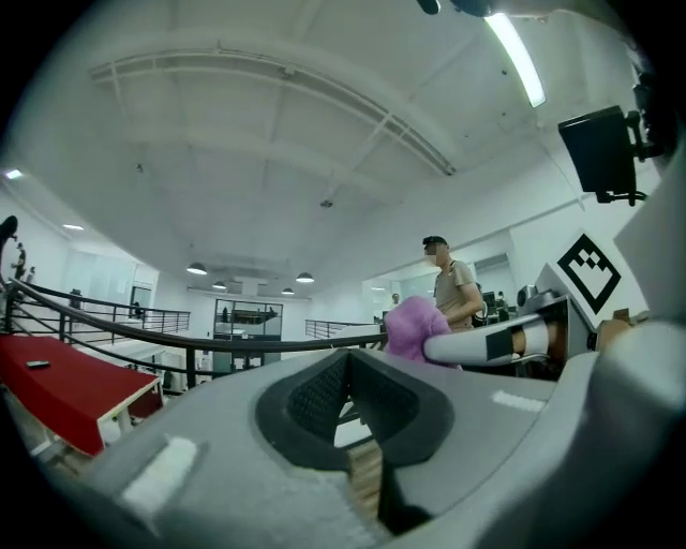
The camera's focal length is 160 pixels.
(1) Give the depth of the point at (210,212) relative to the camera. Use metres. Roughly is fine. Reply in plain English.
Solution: By my estimate, the point at (210,212) is 3.3 metres from the camera.
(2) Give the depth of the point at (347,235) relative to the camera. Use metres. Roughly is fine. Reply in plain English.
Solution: By my estimate, the point at (347,235) is 4.7 metres from the camera.
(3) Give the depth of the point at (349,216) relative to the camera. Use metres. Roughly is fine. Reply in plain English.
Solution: By my estimate, the point at (349,216) is 3.9 metres from the camera.
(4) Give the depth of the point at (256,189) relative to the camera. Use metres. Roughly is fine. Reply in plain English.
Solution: By my estimate, the point at (256,189) is 2.9 metres from the camera.
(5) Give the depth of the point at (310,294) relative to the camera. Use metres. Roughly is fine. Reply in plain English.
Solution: By my estimate, the point at (310,294) is 8.1 metres from the camera.
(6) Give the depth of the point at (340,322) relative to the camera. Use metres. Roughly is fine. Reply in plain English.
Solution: By my estimate, the point at (340,322) is 5.4 metres from the camera.
